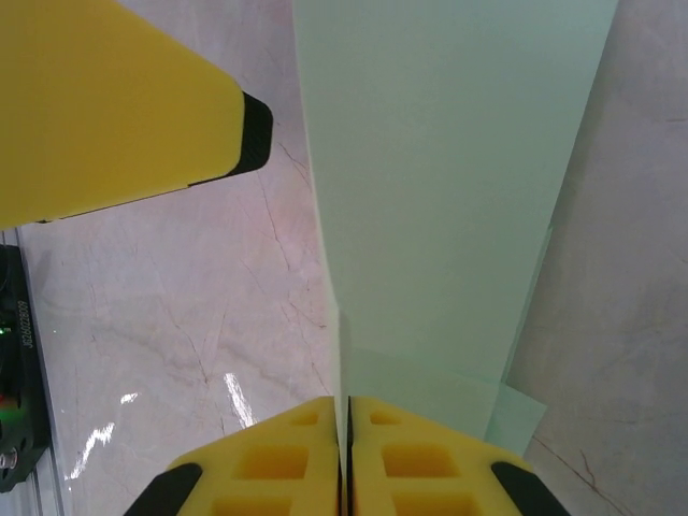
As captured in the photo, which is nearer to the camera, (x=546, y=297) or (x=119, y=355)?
(x=546, y=297)

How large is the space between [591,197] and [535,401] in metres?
0.053

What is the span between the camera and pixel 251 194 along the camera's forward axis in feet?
0.612

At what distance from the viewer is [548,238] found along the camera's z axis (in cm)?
10.8

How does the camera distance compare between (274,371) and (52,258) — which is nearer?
(274,371)

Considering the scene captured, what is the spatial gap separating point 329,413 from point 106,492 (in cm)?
21.5

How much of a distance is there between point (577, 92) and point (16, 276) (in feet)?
1.398

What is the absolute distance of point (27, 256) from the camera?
1.212 feet

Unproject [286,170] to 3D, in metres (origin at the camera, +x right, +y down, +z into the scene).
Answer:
(-0.022, -0.037, 0.174)

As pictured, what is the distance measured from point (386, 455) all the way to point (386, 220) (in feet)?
0.272

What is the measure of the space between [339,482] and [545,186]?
0.285 ft

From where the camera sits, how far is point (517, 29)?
0.119m

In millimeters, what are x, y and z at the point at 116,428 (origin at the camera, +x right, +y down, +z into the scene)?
(-122, 93, 230)

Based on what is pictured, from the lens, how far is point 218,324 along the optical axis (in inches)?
7.39

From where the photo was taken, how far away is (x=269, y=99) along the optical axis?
0.188 m

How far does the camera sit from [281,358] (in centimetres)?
16.1

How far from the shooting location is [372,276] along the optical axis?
0.450 ft

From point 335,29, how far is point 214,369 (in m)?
0.150

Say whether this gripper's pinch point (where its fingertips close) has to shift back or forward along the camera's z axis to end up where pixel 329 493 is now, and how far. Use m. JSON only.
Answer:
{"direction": "back", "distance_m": 0.037}

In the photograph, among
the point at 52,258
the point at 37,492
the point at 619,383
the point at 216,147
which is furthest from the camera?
the point at 52,258

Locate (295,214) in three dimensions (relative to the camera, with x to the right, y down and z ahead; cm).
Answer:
(-1.7, -1.8, 16.8)

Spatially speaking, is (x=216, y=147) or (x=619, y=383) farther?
(x=619, y=383)

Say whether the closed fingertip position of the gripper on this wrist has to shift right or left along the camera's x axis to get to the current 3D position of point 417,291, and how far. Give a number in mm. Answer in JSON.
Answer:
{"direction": "right", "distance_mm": 22}

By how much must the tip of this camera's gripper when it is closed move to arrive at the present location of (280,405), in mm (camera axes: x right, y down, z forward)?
(-24, 20, 65)

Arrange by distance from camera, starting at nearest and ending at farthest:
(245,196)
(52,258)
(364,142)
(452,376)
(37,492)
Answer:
(452,376)
(364,142)
(245,196)
(37,492)
(52,258)

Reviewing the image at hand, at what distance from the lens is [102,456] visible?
9.25 inches

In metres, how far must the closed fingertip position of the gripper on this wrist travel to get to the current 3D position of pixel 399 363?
0.037
